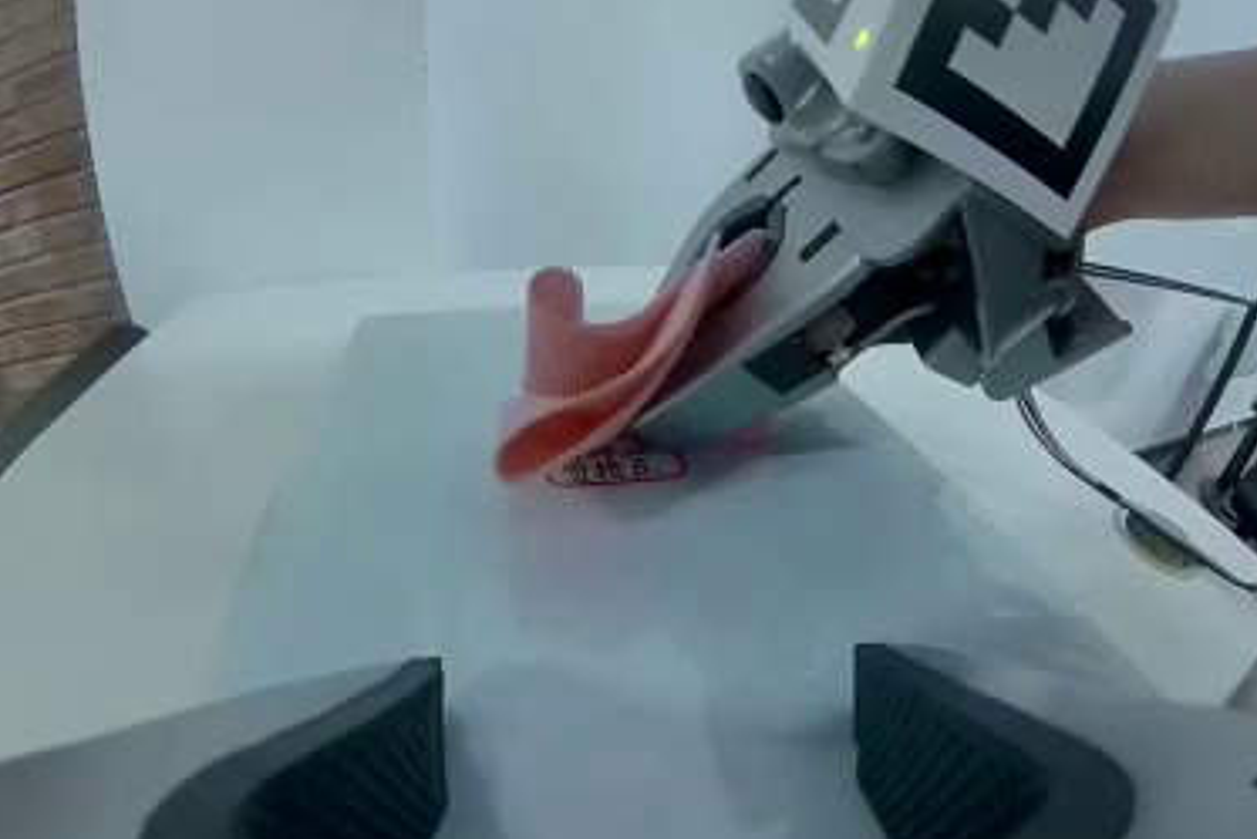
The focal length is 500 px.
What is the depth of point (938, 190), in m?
0.092
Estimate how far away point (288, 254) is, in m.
0.482
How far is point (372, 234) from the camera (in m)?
0.497
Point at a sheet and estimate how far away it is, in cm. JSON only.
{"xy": [615, 682], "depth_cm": 12.1}
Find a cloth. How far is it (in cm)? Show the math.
Location: (594, 379)
Edge pixels: (546, 270), (663, 387)
Size in pixels = √((663 - 546)² + (387 - 270)²) = 165 px
True size ≈ 4.9 cm
Depth = focal length × true size / size in pixels = 500 × 4.9 / 165 = 14.8 cm
